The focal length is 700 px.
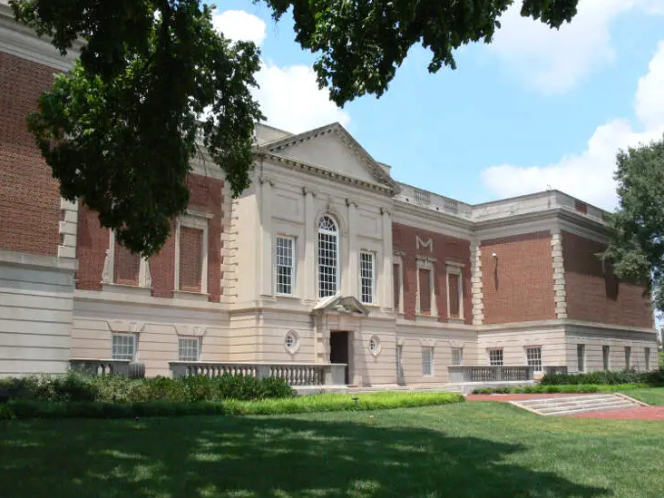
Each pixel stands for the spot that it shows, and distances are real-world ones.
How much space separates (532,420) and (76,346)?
1702 cm

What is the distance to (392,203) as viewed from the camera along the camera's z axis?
39.6 meters

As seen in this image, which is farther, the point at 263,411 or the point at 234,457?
the point at 263,411

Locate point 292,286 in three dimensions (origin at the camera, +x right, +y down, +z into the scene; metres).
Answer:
(-1.87, 1.76, 33.11)

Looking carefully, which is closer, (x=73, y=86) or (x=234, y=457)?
(x=234, y=457)

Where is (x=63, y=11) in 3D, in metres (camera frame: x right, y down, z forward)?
(-4.42, -3.92, 11.45)

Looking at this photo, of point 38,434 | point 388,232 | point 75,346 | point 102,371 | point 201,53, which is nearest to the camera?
point 38,434

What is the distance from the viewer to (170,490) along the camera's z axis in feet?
27.0

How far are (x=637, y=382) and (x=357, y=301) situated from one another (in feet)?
63.5

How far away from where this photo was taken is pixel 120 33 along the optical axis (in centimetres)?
1078

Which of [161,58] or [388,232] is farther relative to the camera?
[388,232]

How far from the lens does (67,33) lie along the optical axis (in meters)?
12.0

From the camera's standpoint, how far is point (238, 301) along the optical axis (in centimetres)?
3186

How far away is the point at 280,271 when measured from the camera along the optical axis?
108 feet

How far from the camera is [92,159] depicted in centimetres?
1405

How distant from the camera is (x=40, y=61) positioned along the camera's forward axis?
2174cm

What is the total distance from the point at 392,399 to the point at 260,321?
9.73 metres

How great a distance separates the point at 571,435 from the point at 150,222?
973cm

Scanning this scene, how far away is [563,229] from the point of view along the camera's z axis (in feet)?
146

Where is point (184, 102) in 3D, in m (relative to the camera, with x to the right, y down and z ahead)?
(-2.85, -2.84, 13.46)

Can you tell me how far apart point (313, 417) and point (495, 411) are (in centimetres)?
651

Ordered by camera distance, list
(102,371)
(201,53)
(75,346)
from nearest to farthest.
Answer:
(201,53)
(102,371)
(75,346)

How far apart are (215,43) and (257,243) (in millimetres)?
17059
